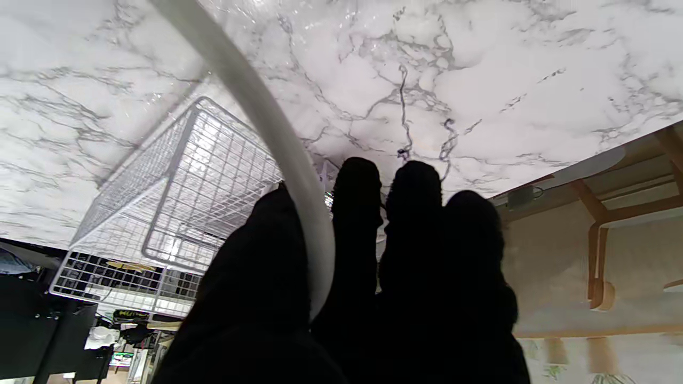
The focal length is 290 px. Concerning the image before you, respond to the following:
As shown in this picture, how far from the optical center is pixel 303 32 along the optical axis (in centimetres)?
21.4

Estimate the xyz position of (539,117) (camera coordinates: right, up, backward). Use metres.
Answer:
(0.192, 0.081, -0.272)

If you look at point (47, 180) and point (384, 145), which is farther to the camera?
point (47, 180)

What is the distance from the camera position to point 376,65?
23.5cm

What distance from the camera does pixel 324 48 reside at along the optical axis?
22.4 centimetres

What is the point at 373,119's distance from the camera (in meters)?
0.287

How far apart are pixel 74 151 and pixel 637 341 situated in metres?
0.780

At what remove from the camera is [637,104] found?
252mm

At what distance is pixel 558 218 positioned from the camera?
0.562 m

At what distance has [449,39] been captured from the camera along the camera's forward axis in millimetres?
212

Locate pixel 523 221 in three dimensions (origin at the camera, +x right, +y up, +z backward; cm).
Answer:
(40.1, -3.7, -61.8)

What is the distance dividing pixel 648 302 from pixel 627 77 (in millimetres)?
355

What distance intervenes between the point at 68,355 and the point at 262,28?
4.658ft

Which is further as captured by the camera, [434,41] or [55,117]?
[55,117]

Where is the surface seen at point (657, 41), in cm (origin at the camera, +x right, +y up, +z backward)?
(23.0, 11.6, -20.2)

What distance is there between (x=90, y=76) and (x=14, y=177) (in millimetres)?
322

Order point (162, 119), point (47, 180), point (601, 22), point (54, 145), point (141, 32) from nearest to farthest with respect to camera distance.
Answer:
point (601, 22) < point (141, 32) < point (162, 119) < point (54, 145) < point (47, 180)

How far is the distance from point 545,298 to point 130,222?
2.522 ft

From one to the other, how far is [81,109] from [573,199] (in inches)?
30.52

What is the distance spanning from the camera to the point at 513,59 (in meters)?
0.223

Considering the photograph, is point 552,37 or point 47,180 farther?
point 47,180

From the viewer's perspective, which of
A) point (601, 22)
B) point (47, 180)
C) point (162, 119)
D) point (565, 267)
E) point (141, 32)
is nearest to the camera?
point (601, 22)

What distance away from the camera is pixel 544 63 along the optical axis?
224 millimetres
